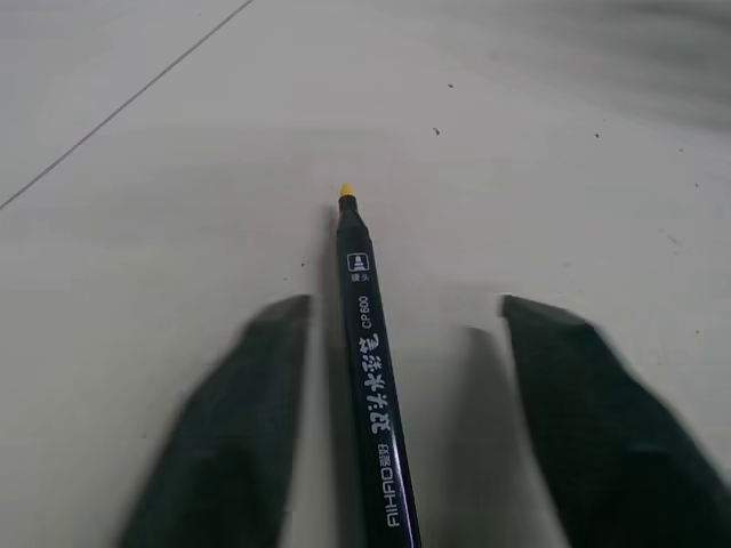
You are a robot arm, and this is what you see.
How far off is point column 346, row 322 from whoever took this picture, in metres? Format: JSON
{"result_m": 0.099}
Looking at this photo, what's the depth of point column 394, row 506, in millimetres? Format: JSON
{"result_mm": 79}
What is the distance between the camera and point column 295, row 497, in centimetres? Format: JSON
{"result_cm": 8.4}
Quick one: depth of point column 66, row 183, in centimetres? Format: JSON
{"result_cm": 13.5}
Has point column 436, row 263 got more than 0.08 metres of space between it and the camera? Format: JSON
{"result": true}
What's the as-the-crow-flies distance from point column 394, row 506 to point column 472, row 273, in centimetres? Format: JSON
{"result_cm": 5.9}
